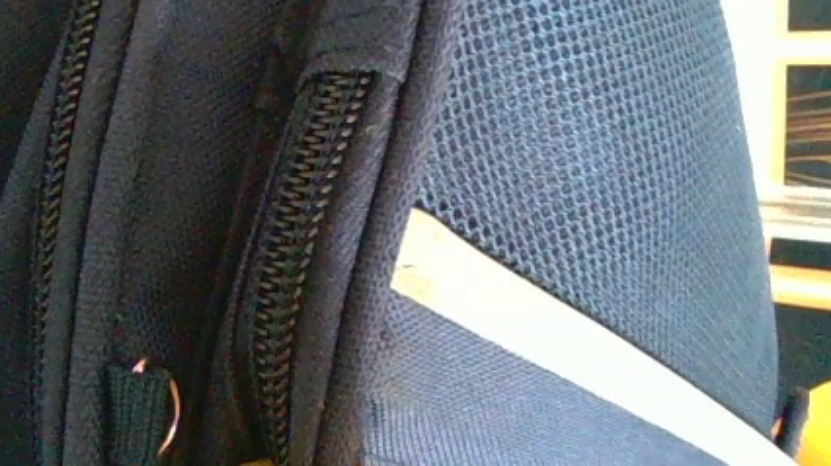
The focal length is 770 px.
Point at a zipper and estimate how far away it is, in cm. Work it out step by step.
Position in the image: (313, 166)
Edges: (257, 426), (333, 74)
Apparent size = sqrt((333 - 257)^2 + (426 - 74)^2) = 360 px
True size ≈ 4.1 cm
Distance from the camera = focal length * true size / apparent size = 770 * 4.1 / 360 = 8.8 cm
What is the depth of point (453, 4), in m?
0.084
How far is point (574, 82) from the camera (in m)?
0.104
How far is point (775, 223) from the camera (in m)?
0.844
